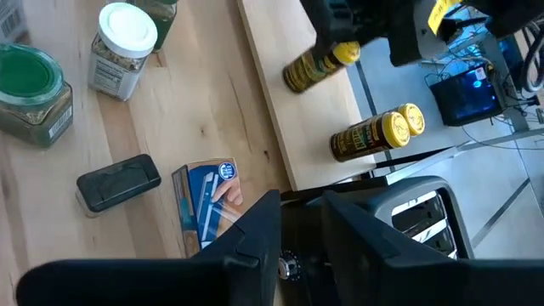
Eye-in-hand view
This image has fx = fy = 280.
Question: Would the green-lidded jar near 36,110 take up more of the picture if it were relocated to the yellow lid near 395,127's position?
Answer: No.

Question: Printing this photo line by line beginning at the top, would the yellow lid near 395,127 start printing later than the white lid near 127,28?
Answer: Yes.

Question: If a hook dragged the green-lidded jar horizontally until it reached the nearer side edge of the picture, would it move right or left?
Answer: Left.

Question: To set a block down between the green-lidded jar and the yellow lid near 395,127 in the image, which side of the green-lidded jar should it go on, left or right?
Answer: Right.

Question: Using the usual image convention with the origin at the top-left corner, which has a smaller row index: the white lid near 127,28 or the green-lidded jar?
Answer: The white lid.

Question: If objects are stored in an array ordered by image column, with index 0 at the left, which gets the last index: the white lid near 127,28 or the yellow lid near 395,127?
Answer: The yellow lid.

